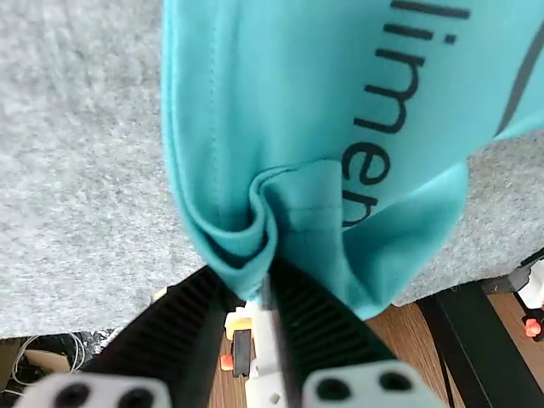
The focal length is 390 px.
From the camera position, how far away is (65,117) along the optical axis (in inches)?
5.55

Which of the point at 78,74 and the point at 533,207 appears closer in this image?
the point at 78,74

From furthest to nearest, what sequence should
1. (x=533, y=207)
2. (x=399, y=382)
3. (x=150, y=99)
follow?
(x=533, y=207) → (x=150, y=99) → (x=399, y=382)

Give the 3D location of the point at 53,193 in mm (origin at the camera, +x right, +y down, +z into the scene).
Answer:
(-89, -2, 166)

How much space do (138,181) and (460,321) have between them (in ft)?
0.79

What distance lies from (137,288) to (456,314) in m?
0.22

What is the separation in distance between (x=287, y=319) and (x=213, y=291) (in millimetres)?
24

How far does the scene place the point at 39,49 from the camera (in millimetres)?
123

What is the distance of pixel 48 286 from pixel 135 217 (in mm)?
70

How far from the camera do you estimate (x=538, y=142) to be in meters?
0.20

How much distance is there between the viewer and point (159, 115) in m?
0.15

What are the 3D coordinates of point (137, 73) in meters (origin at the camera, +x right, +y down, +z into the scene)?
(-0.043, -0.043, 0.133)

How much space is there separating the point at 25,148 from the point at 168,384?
0.12 m

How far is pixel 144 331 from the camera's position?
0.09 m

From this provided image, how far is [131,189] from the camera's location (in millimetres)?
170

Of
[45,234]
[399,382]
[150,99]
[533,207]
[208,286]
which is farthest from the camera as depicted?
[533,207]

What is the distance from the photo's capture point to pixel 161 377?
0.08 meters

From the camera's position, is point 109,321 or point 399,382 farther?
point 109,321

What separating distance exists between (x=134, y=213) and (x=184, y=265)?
4.7 centimetres

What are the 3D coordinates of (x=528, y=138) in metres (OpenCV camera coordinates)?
(0.133, -0.030, 0.193)

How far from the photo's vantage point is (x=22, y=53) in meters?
0.12

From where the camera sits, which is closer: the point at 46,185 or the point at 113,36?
the point at 113,36

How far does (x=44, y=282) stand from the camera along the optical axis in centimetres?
20.5
